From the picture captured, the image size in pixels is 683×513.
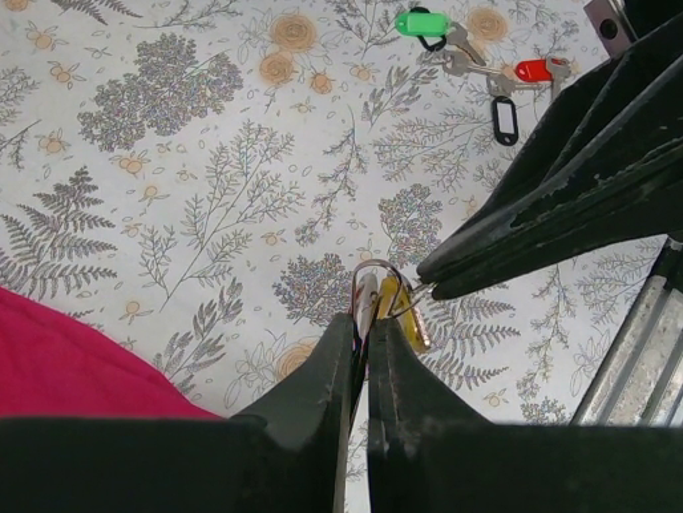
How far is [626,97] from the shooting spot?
12.7 centimetres

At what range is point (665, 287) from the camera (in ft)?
1.362

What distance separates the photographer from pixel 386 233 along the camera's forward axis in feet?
1.321

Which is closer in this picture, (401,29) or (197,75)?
(197,75)

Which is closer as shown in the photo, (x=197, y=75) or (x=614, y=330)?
(x=614, y=330)

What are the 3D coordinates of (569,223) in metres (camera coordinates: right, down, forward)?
(0.050, -0.007, 0.111)

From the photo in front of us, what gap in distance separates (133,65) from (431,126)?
24.7 centimetres

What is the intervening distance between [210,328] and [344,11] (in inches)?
11.92

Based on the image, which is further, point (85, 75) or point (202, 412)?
point (85, 75)

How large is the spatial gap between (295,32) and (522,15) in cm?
22.1

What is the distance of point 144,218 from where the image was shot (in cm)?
38.6

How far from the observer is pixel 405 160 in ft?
1.392

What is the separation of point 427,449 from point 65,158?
1.397 feet

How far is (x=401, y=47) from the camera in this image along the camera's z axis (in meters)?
0.459

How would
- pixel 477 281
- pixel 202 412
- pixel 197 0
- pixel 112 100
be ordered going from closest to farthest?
1. pixel 477 281
2. pixel 202 412
3. pixel 112 100
4. pixel 197 0

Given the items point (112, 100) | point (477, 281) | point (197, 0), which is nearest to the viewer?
point (477, 281)

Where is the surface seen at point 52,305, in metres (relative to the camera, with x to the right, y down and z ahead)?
(-0.196, 0.033, 0.360)

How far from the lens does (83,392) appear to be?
12.99 inches

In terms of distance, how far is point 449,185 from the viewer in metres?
0.422

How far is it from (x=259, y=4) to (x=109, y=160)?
0.621ft

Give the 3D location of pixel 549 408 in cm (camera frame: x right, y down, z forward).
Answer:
(15.5, 11.4, 37.4)

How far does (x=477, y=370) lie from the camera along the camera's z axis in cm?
37.7

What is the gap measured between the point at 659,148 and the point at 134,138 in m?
0.383
